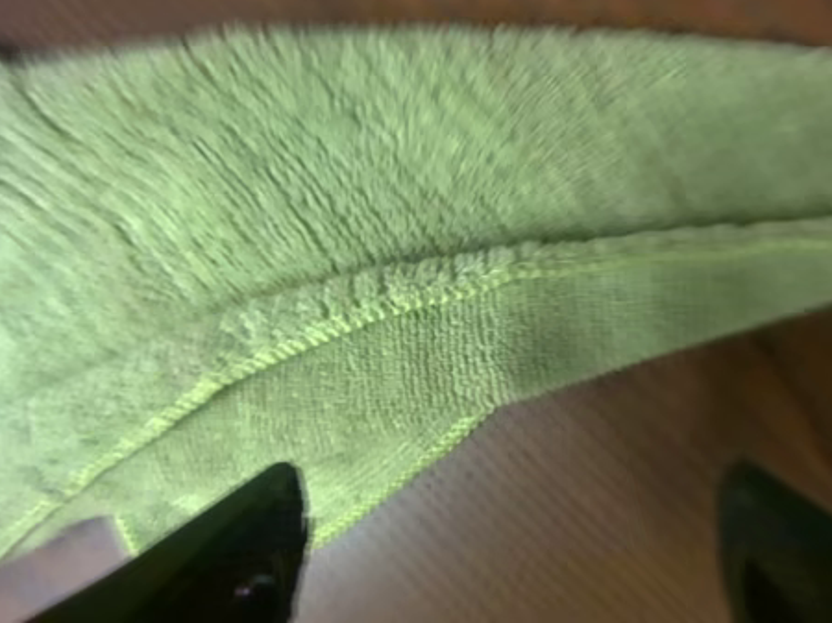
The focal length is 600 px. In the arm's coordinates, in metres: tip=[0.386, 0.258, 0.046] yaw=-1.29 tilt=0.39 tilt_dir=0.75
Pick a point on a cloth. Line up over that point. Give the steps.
Cloth: at (293, 241)
Where the gripper would land: (544, 411)
Offset right in the picture ≈ -0.065 m
Offset up in the picture ≈ 0.042 m
Picture right, in the arm's axes = (cos(yaw), sin(yaw)) = (cos(-1.29), sin(-1.29)) = (0.277, -0.961)
Picture up, in the arm's axes = (-sin(yaw), cos(yaw)) = (0.961, 0.277)
Move = offset right × picture right + offset up × picture up = -0.065 × (0.277, -0.961) + 0.042 × (0.961, 0.277) = (0.022, 0.074) m
Goal = tip + move = (0.386, 0.258) + (0.022, 0.074) = (0.408, 0.332) m
Distance to move = √(0.022² + 0.074²) = 0.077 m
Already lined up (within 0.02 m)? 0.077 ≥ 0.02, so no
